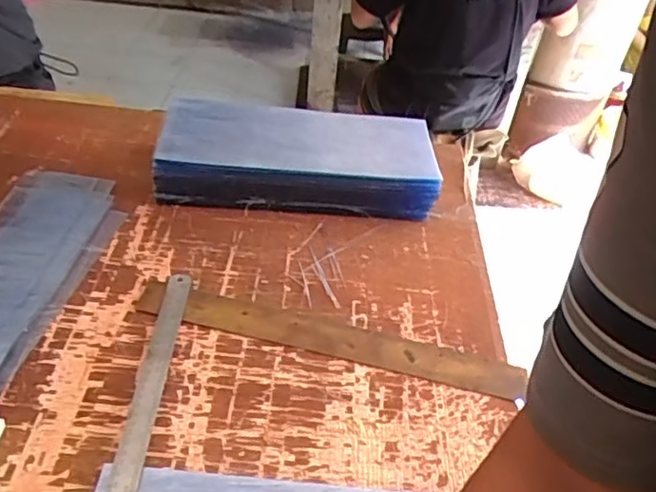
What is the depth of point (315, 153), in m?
0.83
